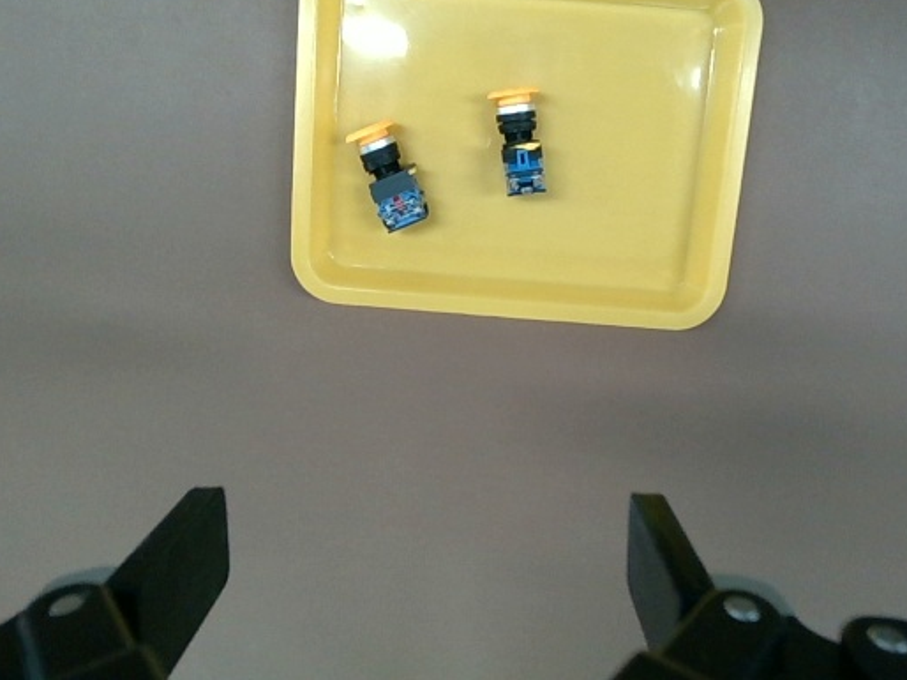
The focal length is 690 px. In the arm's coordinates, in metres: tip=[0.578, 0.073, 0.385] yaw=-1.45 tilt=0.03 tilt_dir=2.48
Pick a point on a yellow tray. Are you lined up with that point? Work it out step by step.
Yellow tray: pixel (637, 53)
Going straight down, the gripper lands at: (472, 265)
Offset right in the image ~ 0.127 m
Offset up in the image ~ 0.163 m
Image right, in the arm's axes = (cos(yaw), sin(yaw)) = (cos(-1.45), sin(-1.45)) = (0.121, -0.993)
Image up, in the arm's axes = (-sin(yaw), cos(yaw)) = (0.993, 0.121)
Move = offset right * image right + offset up * image up = 0.127 * (0.121, -0.993) + 0.163 * (0.993, 0.121) = (0.177, -0.106) m
New position = tip + move = (0.578, 0.073) + (0.177, -0.106) = (0.755, -0.033) m
Length of the move = sqrt(0.177**2 + (-0.106)**2) = 0.206 m
Lined up (within 0.02 m)? 0.206 >= 0.02, so no
